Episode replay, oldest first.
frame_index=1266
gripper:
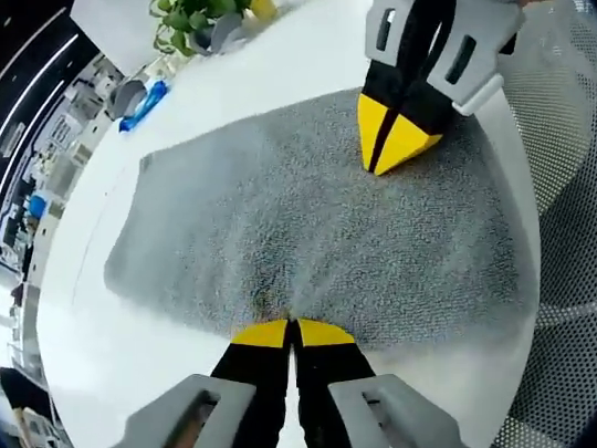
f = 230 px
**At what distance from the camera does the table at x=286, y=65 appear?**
262 mm

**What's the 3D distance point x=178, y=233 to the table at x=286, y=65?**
250 mm

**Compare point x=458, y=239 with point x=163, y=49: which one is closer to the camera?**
Point x=458, y=239

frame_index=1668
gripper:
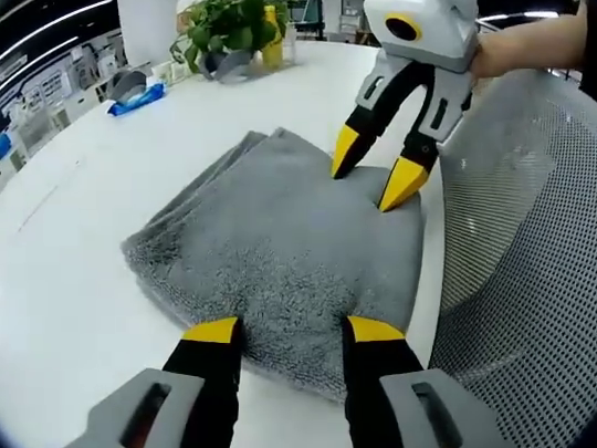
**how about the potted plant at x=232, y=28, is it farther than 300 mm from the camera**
Yes

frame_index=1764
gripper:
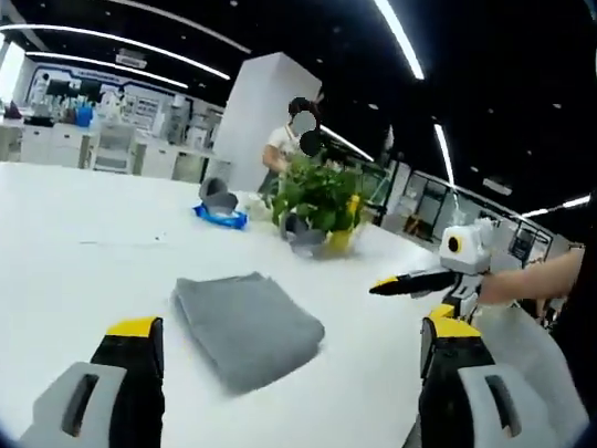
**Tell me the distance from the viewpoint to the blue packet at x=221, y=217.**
700 mm

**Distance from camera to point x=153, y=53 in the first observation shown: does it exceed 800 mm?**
Yes

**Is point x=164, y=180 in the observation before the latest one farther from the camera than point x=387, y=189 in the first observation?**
Yes

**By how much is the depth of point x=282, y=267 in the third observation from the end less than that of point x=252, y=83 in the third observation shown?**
3131 mm

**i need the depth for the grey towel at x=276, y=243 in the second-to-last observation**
140 mm

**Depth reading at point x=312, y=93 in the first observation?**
212 mm

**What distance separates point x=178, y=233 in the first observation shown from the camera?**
191 mm

